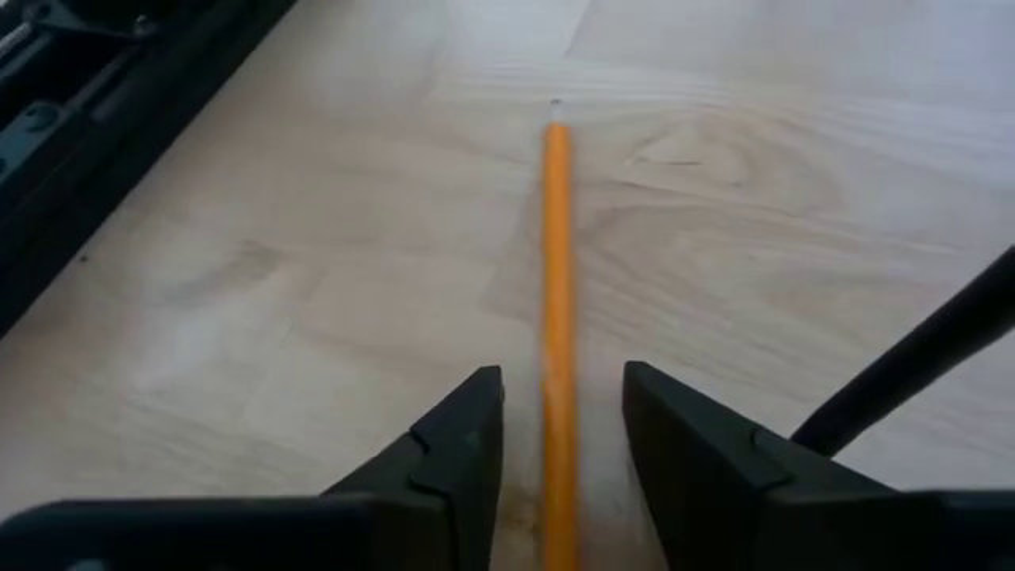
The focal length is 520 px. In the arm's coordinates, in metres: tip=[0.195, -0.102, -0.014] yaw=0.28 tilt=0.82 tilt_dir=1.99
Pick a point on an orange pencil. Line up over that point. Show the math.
Orange pencil: at (554, 302)
Going straight down, the gripper lands at: (559, 381)
Offset right in the picture ≈ -0.001 m
Offset up in the picture ≈ 0.019 m
Picture right, in the arm's axes = (cos(yaw), sin(yaw)) = (cos(0.28), sin(0.28)) = (0.961, 0.276)
Picture up, in the arm's axes = (-sin(yaw), cos(yaw)) = (-0.276, 0.961)
Move = offset right * picture right + offset up * picture up = -0.001 * (0.961, 0.276) + 0.019 * (-0.276, 0.961) = (-0.006, 0.018) m
New position = tip + move = (0.195, -0.102) + (-0.006, 0.018) = (0.189, -0.084) m
Length of the move = sqrt((-0.006)^2 + 0.018^2) = 0.019 m
Lined up already (within 0.02 m)? 0.019 < 0.02, so yes
